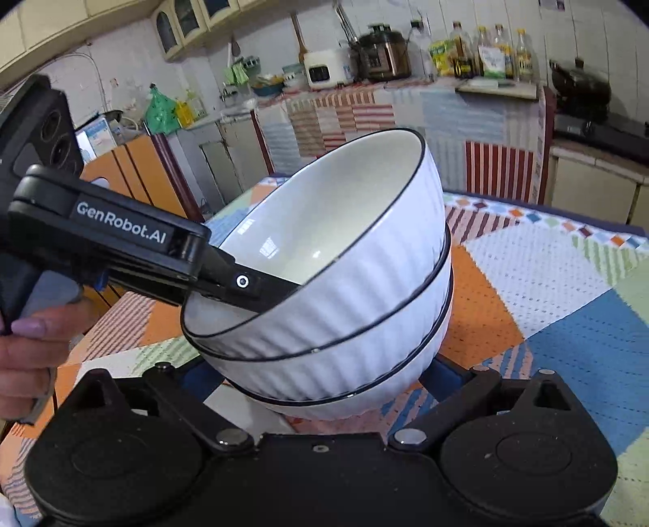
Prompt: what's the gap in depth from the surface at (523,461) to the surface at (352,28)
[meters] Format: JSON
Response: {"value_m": 1.092}

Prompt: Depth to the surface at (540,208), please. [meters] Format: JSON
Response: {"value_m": 0.296}

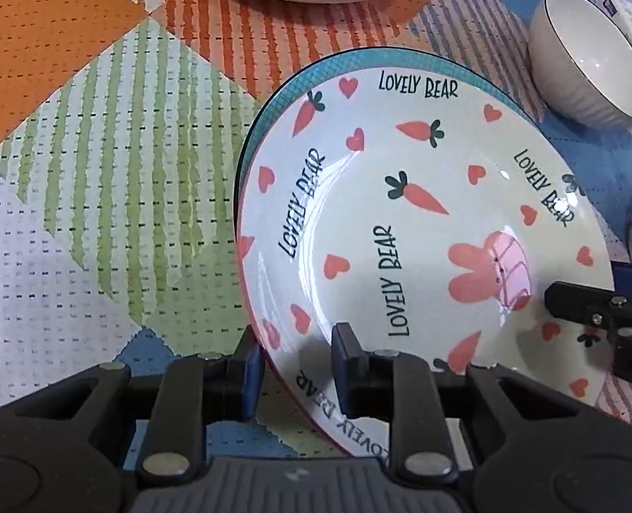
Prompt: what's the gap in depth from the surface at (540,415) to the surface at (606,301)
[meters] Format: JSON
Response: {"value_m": 0.098}

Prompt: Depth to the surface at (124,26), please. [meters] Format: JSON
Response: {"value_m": 0.218}

